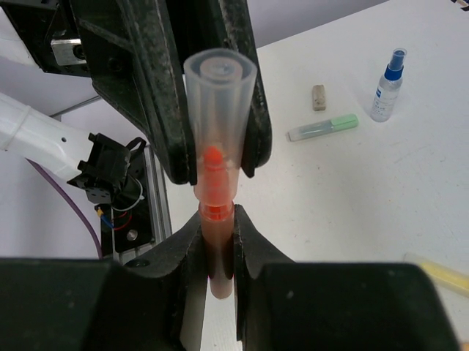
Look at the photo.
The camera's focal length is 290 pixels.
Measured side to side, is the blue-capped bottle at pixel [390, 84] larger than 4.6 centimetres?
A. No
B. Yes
A
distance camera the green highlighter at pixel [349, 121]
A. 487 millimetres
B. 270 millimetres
A
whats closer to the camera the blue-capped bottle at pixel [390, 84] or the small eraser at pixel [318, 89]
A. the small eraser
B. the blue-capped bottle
B
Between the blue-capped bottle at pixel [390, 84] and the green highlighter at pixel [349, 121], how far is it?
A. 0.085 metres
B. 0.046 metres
A
